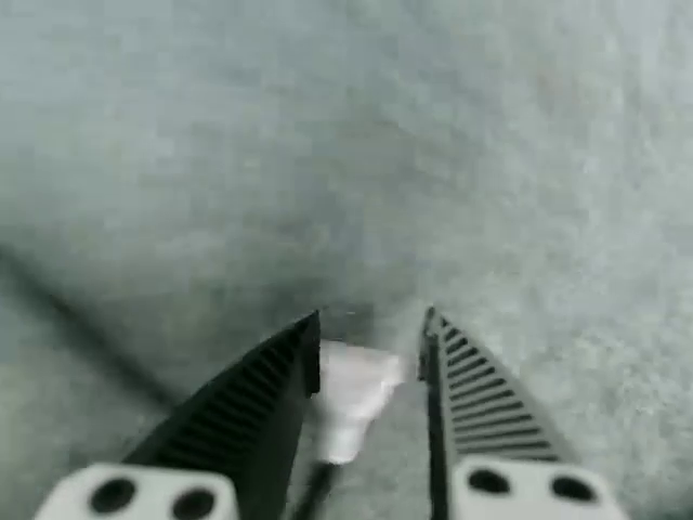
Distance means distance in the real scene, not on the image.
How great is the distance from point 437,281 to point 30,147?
0.118 metres

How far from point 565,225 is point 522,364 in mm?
42

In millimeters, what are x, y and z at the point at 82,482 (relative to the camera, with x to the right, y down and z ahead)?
(-39, 33, 73)

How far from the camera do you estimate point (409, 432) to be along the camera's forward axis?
15.3 cm

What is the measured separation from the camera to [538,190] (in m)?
0.126

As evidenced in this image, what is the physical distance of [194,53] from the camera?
122 millimetres

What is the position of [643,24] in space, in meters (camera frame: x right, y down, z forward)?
(0.069, -0.054, 0.112)

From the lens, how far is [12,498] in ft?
0.569

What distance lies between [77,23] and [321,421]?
12.9 centimetres

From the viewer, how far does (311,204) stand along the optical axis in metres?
0.131

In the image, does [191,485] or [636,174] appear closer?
[191,485]

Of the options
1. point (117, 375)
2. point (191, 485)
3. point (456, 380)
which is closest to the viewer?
point (191, 485)

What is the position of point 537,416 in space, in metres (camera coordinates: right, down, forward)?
(0.037, 0.030, 0.095)

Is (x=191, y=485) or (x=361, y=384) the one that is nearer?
(x=191, y=485)

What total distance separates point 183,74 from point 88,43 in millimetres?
26

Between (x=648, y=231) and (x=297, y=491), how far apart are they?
0.431ft

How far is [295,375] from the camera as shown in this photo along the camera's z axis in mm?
114

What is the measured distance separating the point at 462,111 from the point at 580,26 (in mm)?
32

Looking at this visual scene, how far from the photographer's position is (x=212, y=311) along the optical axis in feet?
0.470

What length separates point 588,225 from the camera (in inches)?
5.07

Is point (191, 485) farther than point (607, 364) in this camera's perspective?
No

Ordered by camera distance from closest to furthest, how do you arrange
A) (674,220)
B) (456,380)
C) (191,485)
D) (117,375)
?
(191,485) < (456,380) < (674,220) < (117,375)

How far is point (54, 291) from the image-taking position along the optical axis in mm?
147
